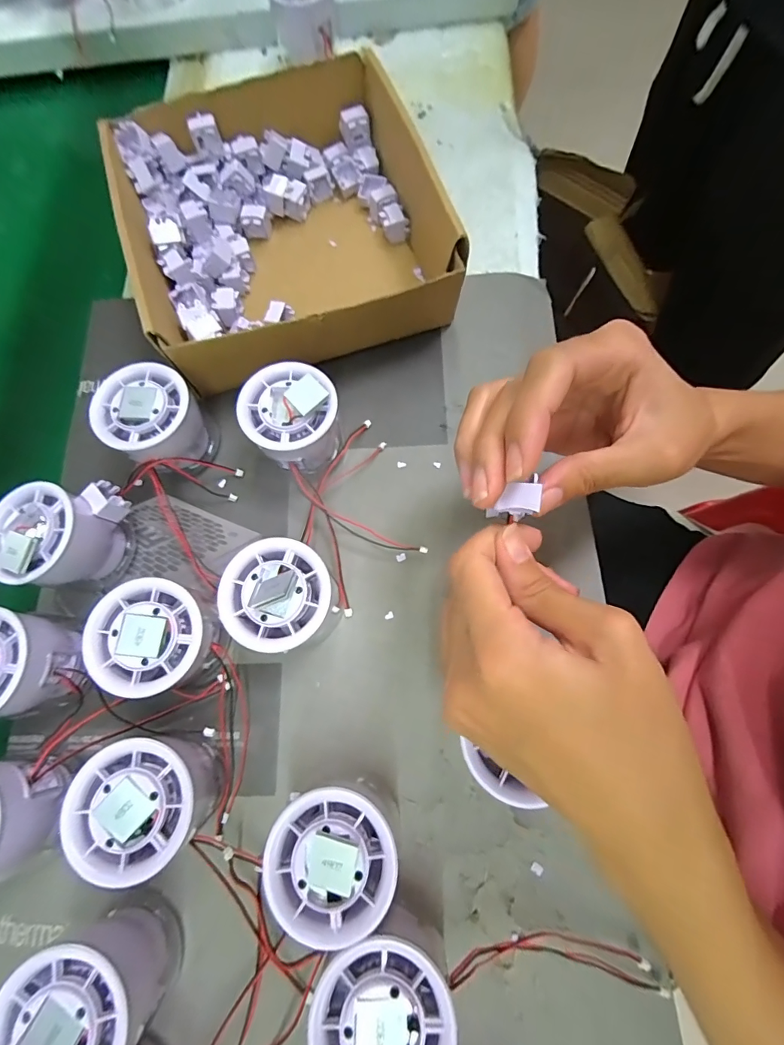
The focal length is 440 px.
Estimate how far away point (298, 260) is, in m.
0.286
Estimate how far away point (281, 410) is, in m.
0.248
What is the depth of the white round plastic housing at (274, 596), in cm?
24.9
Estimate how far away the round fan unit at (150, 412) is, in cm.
28.2
